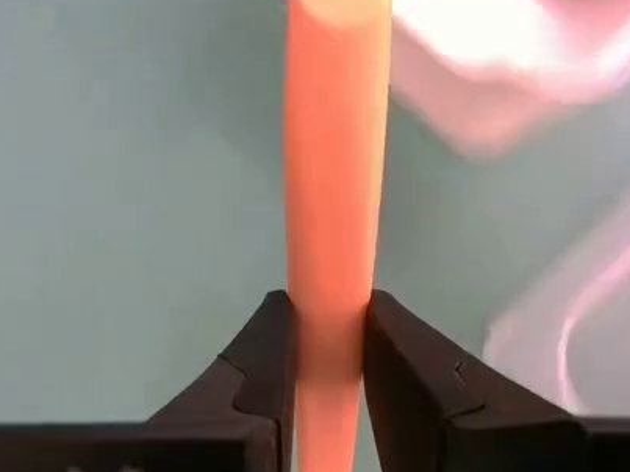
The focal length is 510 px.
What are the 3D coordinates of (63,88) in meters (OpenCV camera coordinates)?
(-0.126, -0.074, 0.246)

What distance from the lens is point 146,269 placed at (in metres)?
0.233

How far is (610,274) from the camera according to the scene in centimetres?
24.5

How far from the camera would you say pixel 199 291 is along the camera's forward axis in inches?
9.18

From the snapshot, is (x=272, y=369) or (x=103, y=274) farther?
(x=103, y=274)

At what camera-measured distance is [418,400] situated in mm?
71

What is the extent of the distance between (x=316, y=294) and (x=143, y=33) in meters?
0.217

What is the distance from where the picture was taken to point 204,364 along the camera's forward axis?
0.227m

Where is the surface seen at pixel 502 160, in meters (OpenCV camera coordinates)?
(0.093, -0.038, 0.257)

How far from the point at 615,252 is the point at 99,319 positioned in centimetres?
24.3

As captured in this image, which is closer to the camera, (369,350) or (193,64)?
(369,350)

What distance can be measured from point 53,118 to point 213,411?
0.758 feet

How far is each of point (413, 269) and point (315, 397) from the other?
14.7 cm

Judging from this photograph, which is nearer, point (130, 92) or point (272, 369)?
point (272, 369)

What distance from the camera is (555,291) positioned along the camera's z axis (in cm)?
24.2

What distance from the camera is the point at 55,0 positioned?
10.09 inches

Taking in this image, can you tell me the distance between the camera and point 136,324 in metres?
0.228
